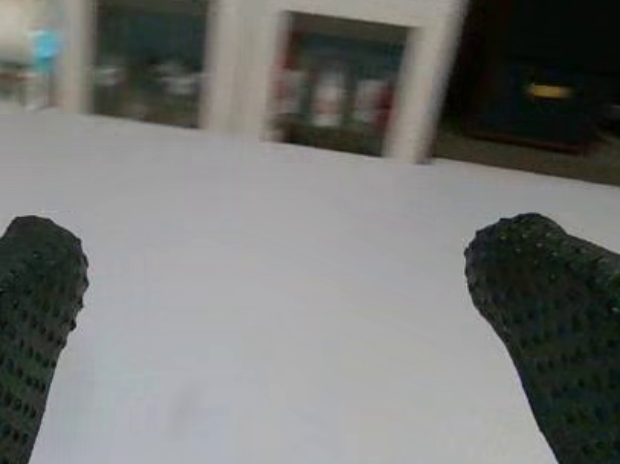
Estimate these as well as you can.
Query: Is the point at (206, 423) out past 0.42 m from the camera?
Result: No
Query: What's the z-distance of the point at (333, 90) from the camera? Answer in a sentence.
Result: The point at (333, 90) appears at a camera distance of 107.5 cm.
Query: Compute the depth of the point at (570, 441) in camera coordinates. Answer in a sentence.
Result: The point at (570, 441) has a depth from the camera of 8.9 cm.
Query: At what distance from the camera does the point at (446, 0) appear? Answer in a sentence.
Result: In camera coordinates, the point at (446, 0) has a depth of 96.5 cm.
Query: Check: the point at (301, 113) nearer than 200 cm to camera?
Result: Yes
